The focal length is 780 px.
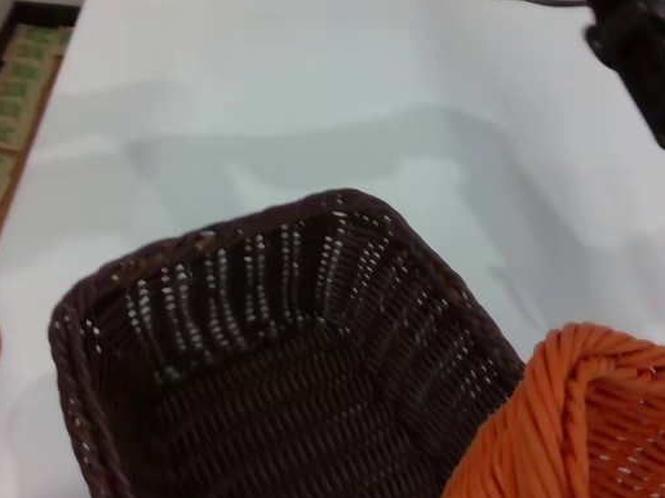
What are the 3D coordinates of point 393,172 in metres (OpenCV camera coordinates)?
(0.048, -0.060, 0.611)

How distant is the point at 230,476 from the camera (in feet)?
1.415

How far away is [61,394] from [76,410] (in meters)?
0.015

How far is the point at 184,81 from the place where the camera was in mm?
653

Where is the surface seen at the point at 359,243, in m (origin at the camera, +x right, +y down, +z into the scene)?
(0.016, -0.003, 0.461)

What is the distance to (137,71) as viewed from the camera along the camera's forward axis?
655mm

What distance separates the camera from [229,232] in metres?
0.433

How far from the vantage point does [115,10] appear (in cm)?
70.6

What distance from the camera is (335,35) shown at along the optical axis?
0.720m

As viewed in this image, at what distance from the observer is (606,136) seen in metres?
0.667

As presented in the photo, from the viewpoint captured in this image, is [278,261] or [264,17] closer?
[278,261]

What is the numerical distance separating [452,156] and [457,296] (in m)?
0.235

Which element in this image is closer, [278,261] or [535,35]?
[278,261]

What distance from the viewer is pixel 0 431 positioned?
44.4cm

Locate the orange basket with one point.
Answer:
(598,444)

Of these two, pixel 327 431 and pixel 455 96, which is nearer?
pixel 327 431

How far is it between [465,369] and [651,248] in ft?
0.810

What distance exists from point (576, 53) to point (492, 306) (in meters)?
0.328

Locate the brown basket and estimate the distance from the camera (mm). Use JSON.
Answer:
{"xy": [276, 394], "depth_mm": 467}
